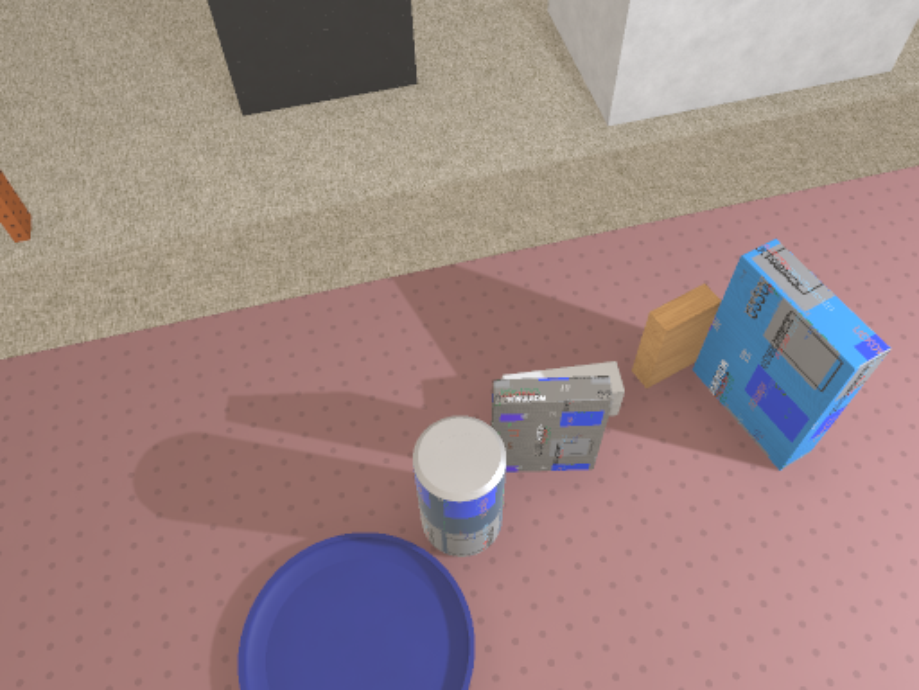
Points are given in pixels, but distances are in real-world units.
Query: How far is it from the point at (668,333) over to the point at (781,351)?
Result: 89 mm
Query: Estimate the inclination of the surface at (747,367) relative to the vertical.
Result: 0°
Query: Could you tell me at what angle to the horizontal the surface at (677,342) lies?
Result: 90°
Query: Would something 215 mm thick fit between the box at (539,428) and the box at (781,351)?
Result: no
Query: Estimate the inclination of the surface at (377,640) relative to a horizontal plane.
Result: 0°
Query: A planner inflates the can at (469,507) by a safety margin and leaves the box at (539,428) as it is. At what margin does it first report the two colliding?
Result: 15 mm
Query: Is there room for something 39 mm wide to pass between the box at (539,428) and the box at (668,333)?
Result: yes
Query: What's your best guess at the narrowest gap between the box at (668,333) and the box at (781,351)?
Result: 5 mm
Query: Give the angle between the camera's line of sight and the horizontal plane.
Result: 57°
